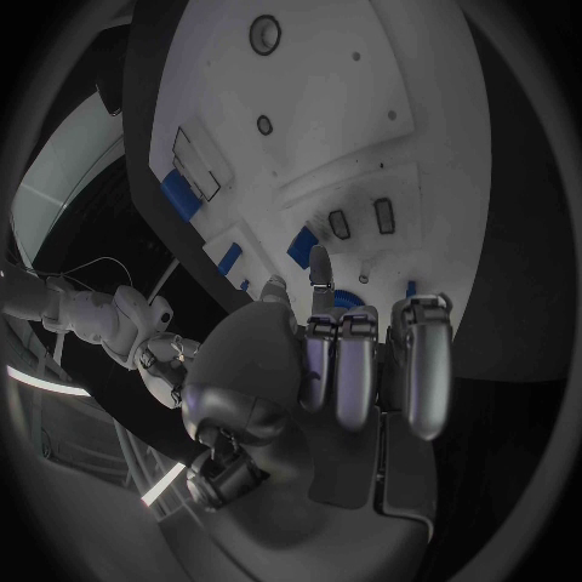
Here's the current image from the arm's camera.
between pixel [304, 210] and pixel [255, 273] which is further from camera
pixel [255, 273]

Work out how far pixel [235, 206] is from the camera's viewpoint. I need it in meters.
approx. 0.178m

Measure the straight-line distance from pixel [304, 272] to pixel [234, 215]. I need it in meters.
approx. 0.104m

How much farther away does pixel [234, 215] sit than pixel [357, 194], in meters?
approx. 0.092m

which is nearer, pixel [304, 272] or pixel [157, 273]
pixel [304, 272]

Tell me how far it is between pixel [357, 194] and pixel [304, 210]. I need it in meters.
approx. 0.044m

